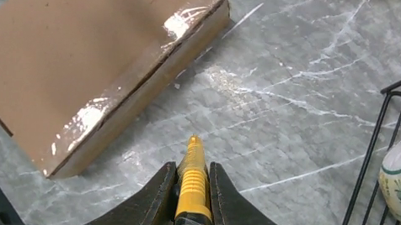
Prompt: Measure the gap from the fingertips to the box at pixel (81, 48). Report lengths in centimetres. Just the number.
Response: 25.1

